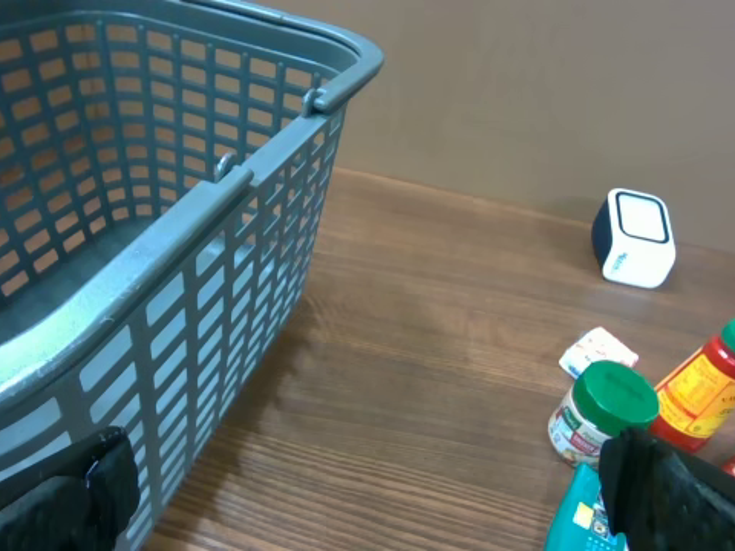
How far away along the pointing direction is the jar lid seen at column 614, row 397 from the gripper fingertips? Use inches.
10 inches
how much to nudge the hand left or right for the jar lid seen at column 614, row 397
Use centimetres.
Right by 20 centimetres
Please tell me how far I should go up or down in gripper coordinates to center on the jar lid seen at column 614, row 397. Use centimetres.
Down by 20 centimetres
